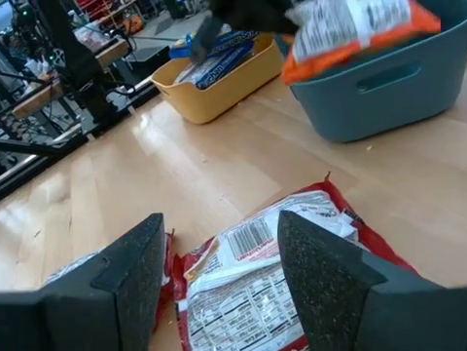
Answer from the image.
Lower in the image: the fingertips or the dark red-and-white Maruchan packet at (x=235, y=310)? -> The dark red-and-white Maruchan packet at (x=235, y=310)
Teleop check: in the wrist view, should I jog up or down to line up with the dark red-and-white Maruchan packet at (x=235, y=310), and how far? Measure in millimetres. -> Down 91 millimetres
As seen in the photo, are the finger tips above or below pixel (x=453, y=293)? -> Above
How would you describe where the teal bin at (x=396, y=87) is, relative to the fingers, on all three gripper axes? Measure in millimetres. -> Right 156 millimetres / up 33 millimetres / forward 167 millimetres
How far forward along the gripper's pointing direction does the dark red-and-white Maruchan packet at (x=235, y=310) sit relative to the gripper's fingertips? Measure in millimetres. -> 57 millimetres
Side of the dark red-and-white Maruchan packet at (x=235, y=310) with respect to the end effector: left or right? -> Right
